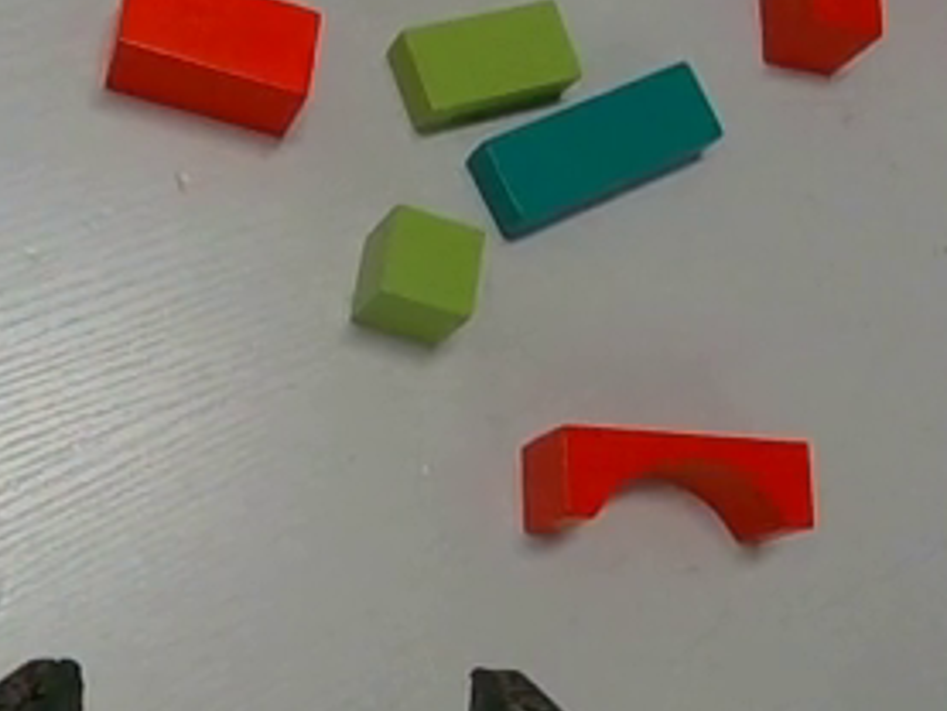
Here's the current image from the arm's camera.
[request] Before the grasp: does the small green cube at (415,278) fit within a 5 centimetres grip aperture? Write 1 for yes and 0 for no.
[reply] 1
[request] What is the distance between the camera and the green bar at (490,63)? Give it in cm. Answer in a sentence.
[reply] The green bar at (490,63) appears at a camera distance of 37.0 centimetres.
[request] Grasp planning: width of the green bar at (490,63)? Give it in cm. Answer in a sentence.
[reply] The green bar at (490,63) is approximately 2.8 centimetres in width.
